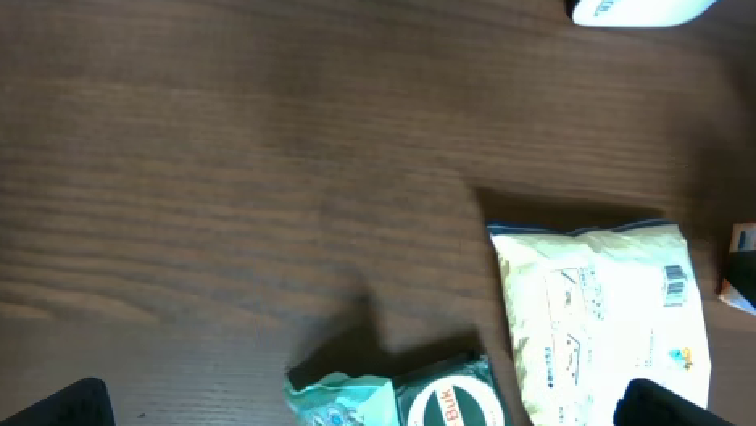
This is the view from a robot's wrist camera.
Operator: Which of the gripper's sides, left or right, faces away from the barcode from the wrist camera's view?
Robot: left
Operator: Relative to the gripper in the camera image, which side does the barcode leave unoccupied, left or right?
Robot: left
